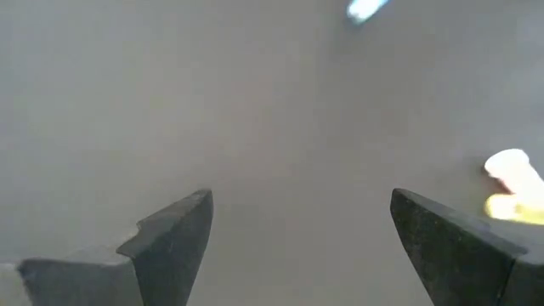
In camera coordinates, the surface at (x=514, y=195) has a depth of 0.247 m.
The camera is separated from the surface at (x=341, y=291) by 0.222 m.
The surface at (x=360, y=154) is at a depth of 0.235 m.
